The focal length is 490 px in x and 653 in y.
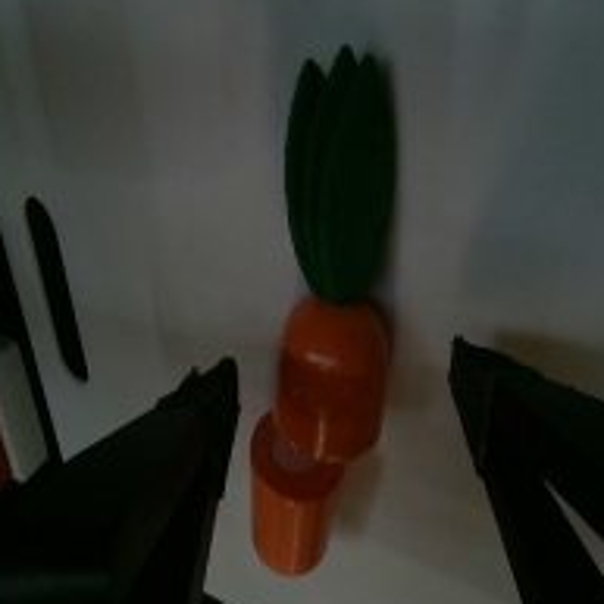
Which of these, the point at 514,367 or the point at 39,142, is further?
the point at 39,142

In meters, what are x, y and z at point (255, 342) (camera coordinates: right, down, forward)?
(-0.020, 0.013, 0.213)

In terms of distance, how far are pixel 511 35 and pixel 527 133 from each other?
2.0 centimetres

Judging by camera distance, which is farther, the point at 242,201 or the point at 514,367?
the point at 242,201

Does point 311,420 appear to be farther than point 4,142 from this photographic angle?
No

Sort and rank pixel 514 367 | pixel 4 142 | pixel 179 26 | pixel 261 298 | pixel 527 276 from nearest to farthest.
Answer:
pixel 514 367
pixel 527 276
pixel 179 26
pixel 261 298
pixel 4 142

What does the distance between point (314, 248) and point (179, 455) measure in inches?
2.92

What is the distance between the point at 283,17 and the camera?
0.158m

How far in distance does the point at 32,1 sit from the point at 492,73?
0.582 feet

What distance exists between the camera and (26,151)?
23.4cm

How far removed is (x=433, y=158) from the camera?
151 millimetres

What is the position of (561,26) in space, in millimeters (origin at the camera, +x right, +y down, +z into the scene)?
(67, -53, 125)

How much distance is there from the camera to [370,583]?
235 mm

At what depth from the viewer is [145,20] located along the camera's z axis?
180mm

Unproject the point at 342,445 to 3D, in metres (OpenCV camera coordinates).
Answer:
(0.014, 0.036, 0.163)

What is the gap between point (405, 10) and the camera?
0.141 m

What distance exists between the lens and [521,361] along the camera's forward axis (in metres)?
0.161

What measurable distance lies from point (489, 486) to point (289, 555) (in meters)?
0.098

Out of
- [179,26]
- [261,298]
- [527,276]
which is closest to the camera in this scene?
[527,276]

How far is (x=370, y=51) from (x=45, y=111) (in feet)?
0.493

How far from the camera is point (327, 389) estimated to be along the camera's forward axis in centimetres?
16.0

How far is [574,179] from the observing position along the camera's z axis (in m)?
0.135
